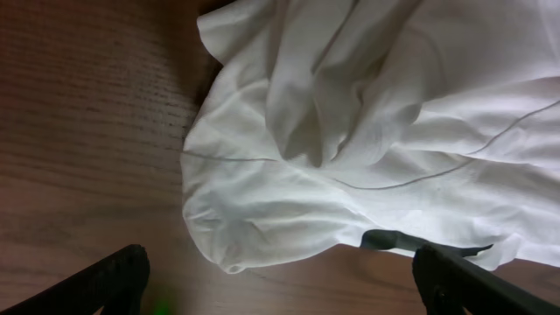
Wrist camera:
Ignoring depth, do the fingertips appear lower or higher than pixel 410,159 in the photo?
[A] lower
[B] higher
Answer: [A]
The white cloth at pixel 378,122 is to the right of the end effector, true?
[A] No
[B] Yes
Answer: [B]
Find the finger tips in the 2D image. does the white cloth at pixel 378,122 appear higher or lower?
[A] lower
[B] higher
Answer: [B]
